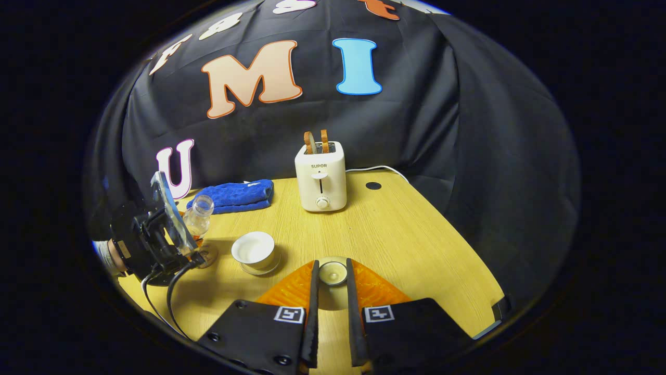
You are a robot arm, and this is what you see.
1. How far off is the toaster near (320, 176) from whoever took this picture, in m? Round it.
Approximately 0.38 m
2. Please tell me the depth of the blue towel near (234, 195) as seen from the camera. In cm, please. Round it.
Approximately 52 cm
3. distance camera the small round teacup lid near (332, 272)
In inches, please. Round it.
Approximately 5 in
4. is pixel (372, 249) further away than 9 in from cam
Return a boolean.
True
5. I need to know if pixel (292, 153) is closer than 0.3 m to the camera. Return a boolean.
False
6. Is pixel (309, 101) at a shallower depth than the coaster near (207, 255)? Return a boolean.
False
